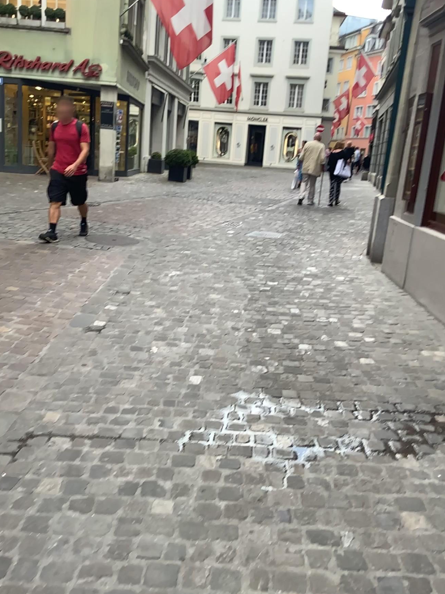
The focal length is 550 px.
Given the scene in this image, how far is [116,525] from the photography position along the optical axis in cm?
196

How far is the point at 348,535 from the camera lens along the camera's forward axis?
196cm

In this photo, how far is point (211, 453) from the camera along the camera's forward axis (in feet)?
7.99

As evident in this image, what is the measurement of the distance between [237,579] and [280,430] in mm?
971

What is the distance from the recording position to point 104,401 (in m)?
2.86

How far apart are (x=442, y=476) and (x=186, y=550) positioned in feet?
3.76

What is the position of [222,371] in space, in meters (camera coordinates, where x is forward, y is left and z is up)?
(3.32, 0.00, -0.45)

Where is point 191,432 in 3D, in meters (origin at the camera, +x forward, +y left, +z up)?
(2.59, 0.15, -0.64)

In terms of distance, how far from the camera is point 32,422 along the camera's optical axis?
2.62 m

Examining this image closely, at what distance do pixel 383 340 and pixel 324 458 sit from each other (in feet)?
5.94

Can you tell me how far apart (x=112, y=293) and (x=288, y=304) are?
4.90ft

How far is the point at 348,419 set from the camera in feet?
9.21

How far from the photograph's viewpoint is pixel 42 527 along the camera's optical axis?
76.5 inches

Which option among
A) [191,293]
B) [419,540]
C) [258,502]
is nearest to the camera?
[419,540]

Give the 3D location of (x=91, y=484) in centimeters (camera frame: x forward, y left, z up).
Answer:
(218, 52, -74)

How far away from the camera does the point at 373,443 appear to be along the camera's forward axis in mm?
2598

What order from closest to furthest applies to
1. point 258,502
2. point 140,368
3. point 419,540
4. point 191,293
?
point 419,540, point 258,502, point 140,368, point 191,293

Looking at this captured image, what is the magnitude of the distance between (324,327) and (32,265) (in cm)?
266

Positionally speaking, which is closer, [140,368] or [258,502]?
[258,502]

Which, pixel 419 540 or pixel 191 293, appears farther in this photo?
pixel 191 293

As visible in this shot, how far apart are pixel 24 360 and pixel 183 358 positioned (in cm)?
97

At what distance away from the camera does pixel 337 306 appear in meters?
4.66
